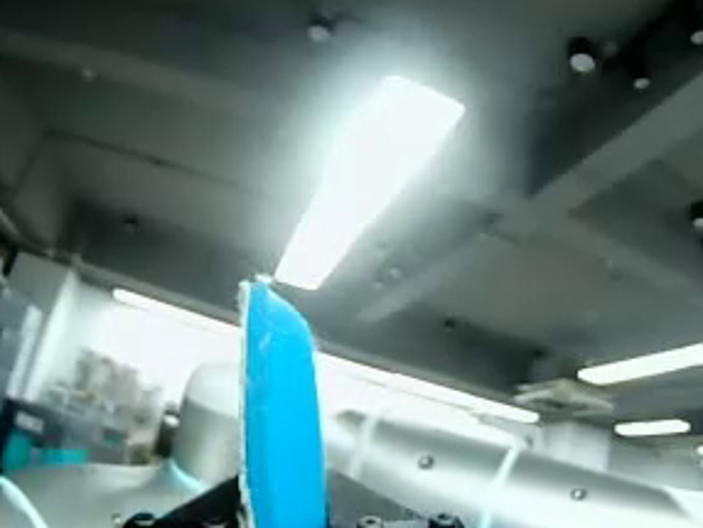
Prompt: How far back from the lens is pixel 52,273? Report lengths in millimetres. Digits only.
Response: 4404

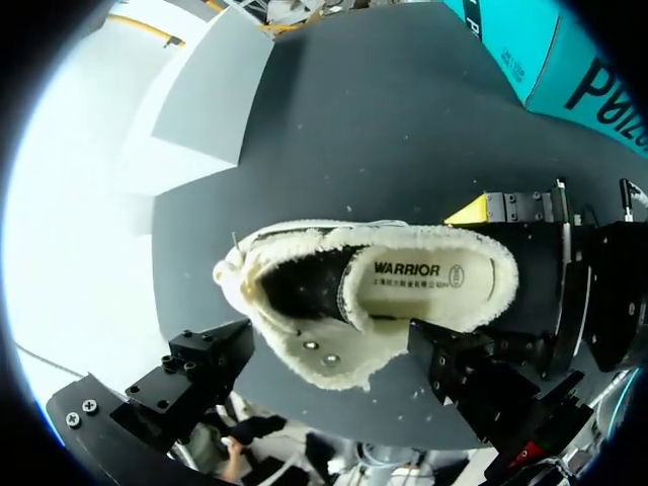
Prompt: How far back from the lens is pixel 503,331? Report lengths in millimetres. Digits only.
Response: 132

